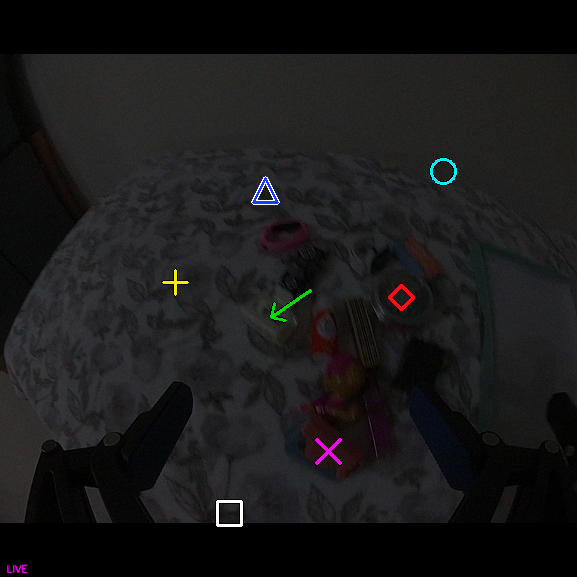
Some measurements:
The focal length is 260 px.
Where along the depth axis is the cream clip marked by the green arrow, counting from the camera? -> About 28.0cm.
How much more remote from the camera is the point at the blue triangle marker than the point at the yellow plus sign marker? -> About 9.8cm.
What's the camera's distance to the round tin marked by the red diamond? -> About 25.7cm.
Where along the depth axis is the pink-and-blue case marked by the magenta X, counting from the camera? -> About 17.5cm.
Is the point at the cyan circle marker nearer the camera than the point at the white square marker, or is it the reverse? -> The point at the white square marker.
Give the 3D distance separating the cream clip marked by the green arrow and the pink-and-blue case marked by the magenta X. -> About 15.2cm.
